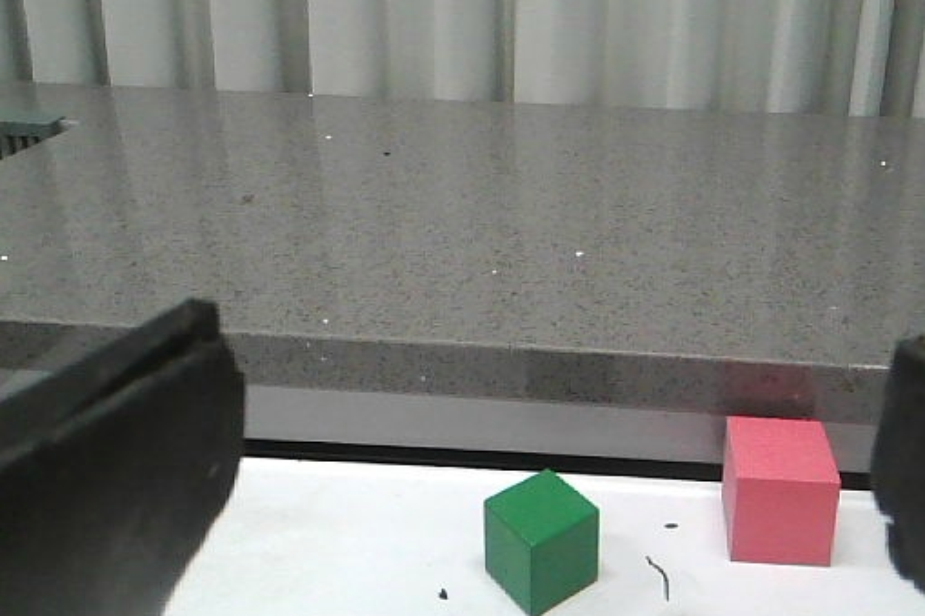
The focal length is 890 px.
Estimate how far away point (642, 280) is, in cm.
67.7
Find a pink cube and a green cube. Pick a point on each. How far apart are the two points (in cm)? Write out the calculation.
Pink cube: pixel (780, 489), depth ≈ 51.5 cm
Green cube: pixel (540, 526), depth ≈ 48.9 cm
Gap in the image plane ≈ 13.7 cm
Depth gap = 51.5 - 48.9 = 2.6 cm
Total distance = √(gap in the image plane² + depth gap²) = √(13.7² + 2.6²) = 13.9 cm
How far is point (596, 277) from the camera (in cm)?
68.2
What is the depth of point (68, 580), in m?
0.072
